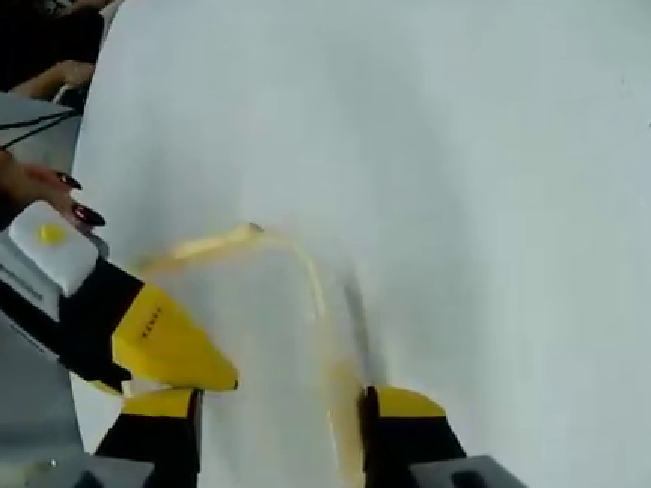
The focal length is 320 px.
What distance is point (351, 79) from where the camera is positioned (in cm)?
20.2

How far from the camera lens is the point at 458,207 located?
0.566 feet

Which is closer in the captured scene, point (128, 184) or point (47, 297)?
point (47, 297)

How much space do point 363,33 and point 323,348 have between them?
22.9cm

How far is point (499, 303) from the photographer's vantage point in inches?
6.23

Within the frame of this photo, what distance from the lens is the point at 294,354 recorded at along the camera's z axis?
180 millimetres

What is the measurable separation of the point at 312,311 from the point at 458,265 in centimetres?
8.8

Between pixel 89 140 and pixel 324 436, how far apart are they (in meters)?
0.365

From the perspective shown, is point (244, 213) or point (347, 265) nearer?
point (347, 265)

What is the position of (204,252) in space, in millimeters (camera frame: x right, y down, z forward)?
(-83, 6, 205)

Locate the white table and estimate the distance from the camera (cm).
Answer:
(519, 76), 17.4 cm

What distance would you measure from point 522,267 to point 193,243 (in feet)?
0.700

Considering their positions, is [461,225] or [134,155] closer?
[461,225]

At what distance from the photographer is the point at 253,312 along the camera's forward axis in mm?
190

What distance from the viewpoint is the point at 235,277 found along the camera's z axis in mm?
197

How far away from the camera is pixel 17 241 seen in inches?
2.42

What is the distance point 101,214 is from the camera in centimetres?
23.8

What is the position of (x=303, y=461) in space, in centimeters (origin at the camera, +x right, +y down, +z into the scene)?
(-0.9, 13.8, 16.5)
